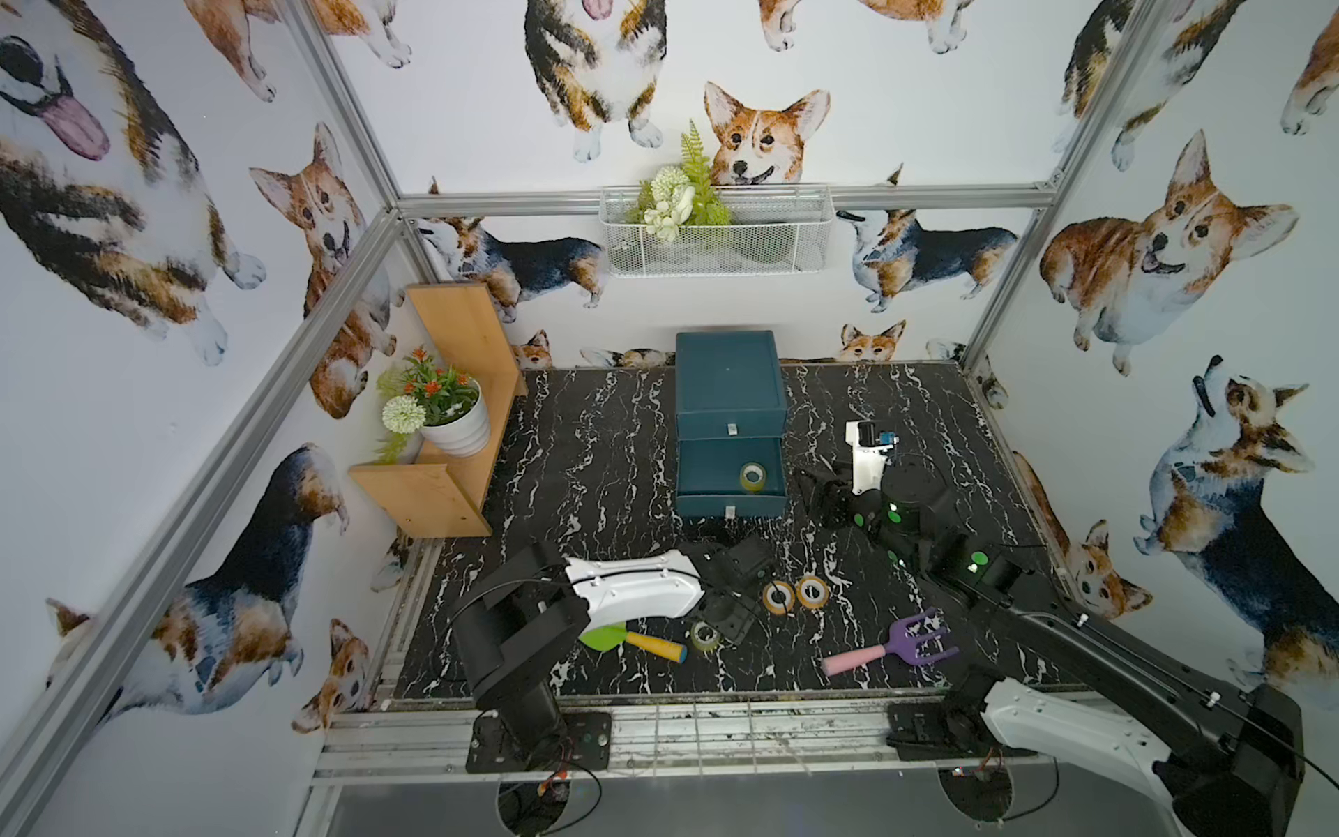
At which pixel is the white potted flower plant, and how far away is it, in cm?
(420, 399), 88.6 cm
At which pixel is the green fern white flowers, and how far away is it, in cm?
(674, 197), 80.7 cm
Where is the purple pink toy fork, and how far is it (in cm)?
(905, 644), 83.9 cm
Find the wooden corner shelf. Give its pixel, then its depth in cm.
(435, 494), 83.4 cm
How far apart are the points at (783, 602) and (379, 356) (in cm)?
80.8
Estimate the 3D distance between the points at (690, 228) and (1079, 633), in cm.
72.8
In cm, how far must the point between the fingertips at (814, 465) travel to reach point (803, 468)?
4.5
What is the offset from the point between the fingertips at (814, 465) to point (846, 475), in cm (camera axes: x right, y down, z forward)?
2.0, 0.3, -9.4
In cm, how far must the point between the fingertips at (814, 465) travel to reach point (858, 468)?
10.5
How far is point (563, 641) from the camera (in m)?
0.451
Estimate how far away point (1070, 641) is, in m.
0.477
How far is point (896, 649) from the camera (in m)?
0.830
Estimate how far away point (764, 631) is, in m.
0.855
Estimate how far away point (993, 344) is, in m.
1.199
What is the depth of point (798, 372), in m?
1.234
